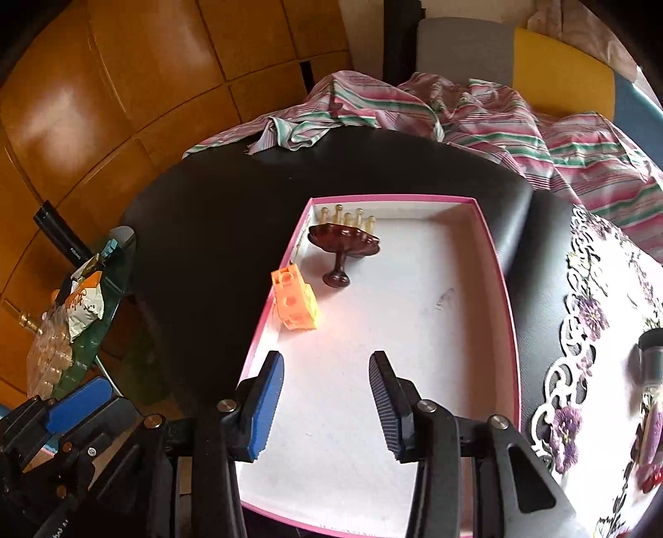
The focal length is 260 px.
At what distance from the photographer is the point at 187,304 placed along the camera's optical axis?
0.897 ft

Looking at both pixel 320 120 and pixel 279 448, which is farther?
pixel 320 120

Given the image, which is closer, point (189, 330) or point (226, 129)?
point (189, 330)

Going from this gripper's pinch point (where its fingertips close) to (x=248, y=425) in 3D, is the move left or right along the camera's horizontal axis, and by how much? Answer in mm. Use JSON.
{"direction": "left", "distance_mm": 26}

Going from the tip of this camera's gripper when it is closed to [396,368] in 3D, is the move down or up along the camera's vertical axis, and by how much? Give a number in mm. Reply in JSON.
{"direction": "down", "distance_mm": 24}

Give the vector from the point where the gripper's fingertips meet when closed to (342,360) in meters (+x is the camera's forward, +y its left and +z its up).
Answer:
(0.065, -0.011, -0.019)

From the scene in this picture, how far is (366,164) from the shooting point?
37.0cm

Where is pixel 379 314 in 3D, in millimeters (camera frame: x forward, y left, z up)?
(210, -45, -22)

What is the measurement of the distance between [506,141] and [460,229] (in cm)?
38.3

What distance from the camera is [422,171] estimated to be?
0.34 m

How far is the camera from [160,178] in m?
0.61

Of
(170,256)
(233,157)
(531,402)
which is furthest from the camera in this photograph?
(233,157)

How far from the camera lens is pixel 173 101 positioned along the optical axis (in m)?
0.57

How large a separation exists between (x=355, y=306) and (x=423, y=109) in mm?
492

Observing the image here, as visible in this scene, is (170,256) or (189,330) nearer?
(189,330)

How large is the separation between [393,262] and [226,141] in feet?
2.16

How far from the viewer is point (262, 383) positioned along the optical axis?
3.66 inches

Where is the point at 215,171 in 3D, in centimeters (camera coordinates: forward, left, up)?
(49.1, 25.0, 26.5)

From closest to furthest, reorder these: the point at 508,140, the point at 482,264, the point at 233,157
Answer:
the point at 482,264
the point at 508,140
the point at 233,157

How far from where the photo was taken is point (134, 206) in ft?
1.77

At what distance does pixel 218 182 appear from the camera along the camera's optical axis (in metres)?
0.45

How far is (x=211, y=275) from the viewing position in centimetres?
29.2

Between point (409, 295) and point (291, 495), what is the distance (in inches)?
7.48

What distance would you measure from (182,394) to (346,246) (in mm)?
212

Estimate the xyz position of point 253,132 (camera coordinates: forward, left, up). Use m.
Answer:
(0.582, 0.198, 0.431)

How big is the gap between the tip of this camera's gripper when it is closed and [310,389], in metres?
0.07

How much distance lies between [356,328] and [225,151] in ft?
1.99
